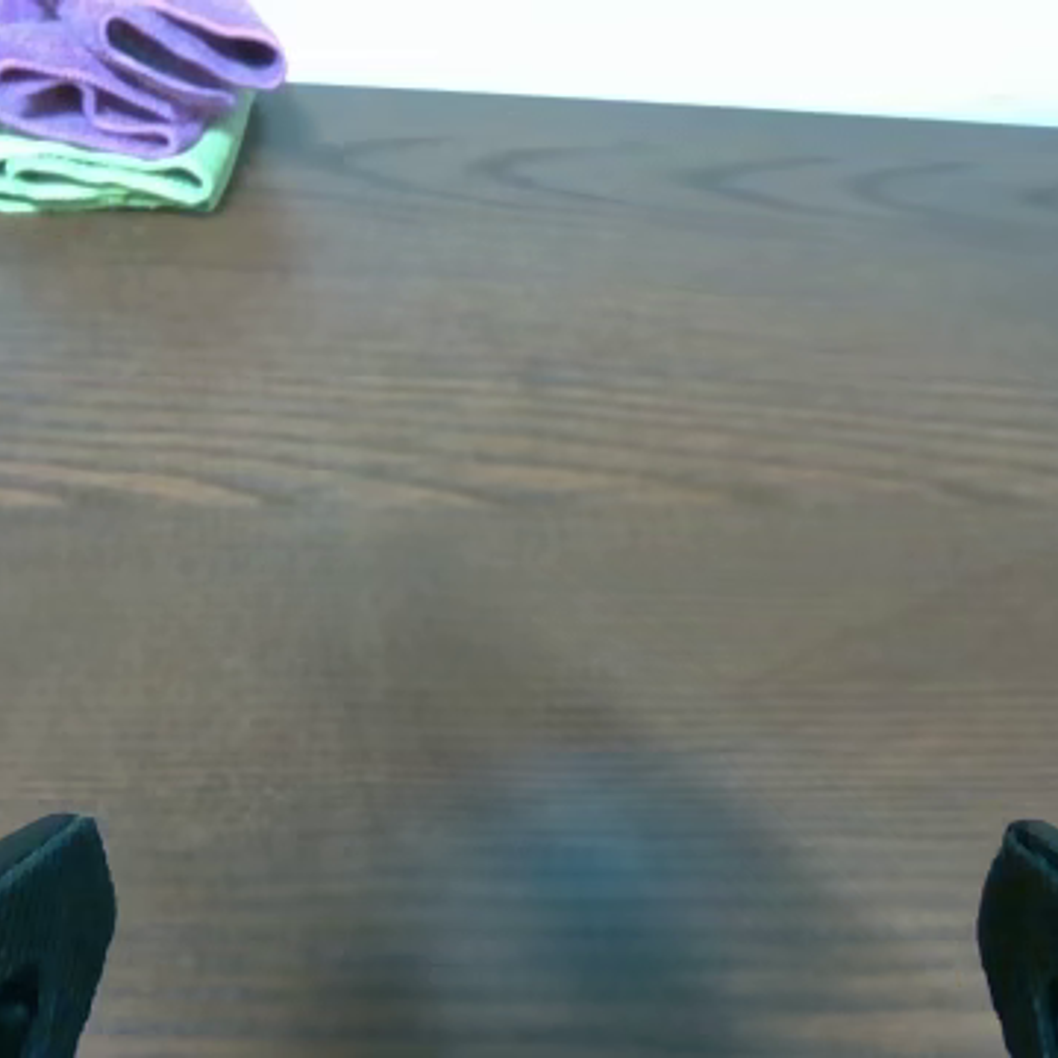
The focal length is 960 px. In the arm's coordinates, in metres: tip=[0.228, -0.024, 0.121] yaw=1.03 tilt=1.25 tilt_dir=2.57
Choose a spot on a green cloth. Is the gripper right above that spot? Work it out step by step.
Green cloth: pixel (33, 174)
Spot straight below the gripper: below the picture
Offset right in the picture ≈ -0.213 m
Offset up in the picture ≈ 0.360 m
Picture right, in the arm's axes = (cos(yaw), sin(yaw)) = (cos(1.03), sin(1.03)) = (0.515, 0.857)
Picture up, in the arm's axes = (-sin(yaw), cos(yaw)) = (-0.857, 0.515)
Move = offset right * picture right + offset up * picture up = -0.213 * (0.515, 0.857) + 0.360 * (-0.857, 0.515) = (-0.418, 0.003) m
Target = tip + move = (0.228, -0.024) + (-0.418, 0.003) = (-0.190, -0.021) m
Length of the move = sqrt((-0.418)^2 + 0.003^2) = 0.418 m
Lined up (within 0.02 m)? 0.418 >= 0.02, so no
